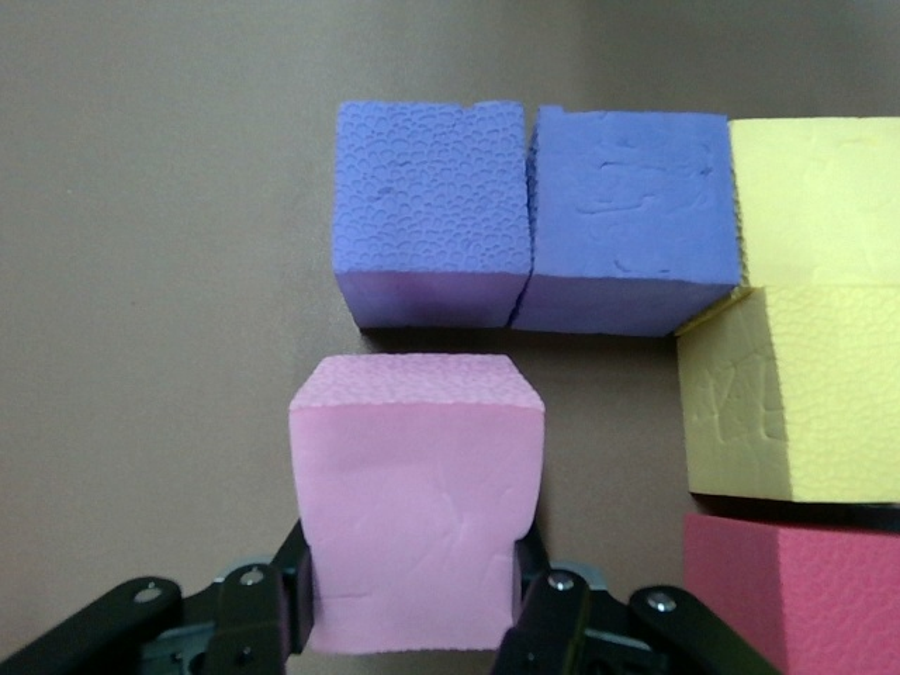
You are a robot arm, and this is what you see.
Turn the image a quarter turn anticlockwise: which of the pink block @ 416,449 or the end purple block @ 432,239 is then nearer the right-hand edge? the pink block
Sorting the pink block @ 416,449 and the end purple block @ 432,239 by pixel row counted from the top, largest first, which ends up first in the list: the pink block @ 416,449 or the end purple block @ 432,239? the pink block
